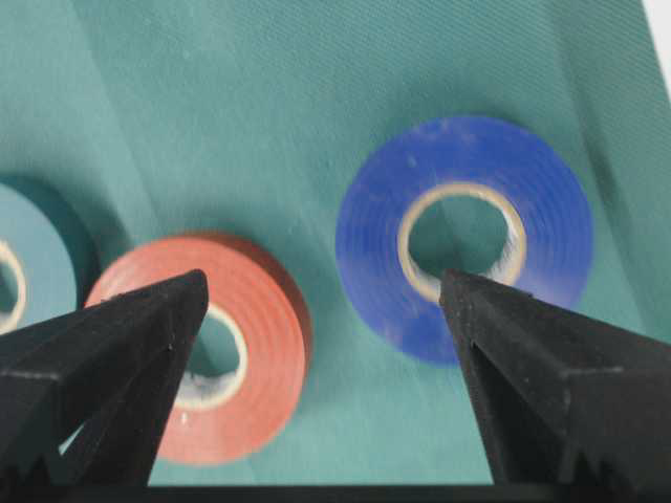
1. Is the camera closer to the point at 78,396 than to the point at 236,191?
yes
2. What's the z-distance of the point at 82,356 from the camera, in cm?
It's roughly 9.6 cm from the lens.
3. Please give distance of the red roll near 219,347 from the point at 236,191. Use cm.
approx 5.4 cm
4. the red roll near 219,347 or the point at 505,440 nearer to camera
The point at 505,440, I think.
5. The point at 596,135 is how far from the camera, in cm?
It's 20.2 cm away.
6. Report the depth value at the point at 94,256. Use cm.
Looks like 22.8 cm.
